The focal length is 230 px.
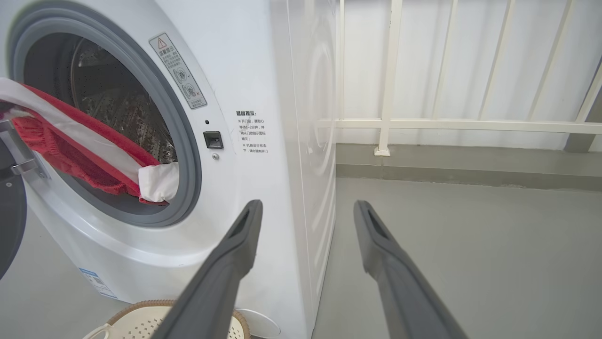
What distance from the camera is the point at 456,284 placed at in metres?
0.540

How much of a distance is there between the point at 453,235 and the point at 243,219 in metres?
0.776

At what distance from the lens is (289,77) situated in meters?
0.227

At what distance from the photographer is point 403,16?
81.4 cm

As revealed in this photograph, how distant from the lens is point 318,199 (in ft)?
1.334

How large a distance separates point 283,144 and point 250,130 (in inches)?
1.43

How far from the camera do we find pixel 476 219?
0.718 m

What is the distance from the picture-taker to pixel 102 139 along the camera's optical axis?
1.054 feet

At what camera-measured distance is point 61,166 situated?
30.6 centimetres

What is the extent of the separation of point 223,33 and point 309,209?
250 mm

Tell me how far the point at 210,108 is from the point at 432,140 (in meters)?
1.054

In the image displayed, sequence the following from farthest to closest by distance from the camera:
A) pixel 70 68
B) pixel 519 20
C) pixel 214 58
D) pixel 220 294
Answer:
pixel 519 20 → pixel 70 68 → pixel 214 58 → pixel 220 294

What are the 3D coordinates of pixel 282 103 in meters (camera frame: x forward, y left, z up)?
(0.220, 0.016, 0.064)

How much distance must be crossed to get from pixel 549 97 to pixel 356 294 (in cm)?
104.0

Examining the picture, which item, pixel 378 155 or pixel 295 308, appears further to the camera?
pixel 378 155

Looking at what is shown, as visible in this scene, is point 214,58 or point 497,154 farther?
point 497,154

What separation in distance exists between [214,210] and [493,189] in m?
0.997

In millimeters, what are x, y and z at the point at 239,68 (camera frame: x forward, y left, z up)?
(206, 55, 92)

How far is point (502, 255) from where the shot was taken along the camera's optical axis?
0.593m

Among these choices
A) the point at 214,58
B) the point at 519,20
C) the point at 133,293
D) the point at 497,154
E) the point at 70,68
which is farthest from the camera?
the point at 497,154

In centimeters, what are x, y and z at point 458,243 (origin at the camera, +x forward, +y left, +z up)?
(64.8, -45.7, -21.1)

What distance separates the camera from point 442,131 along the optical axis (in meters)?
1.005

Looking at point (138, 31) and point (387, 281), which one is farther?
point (138, 31)
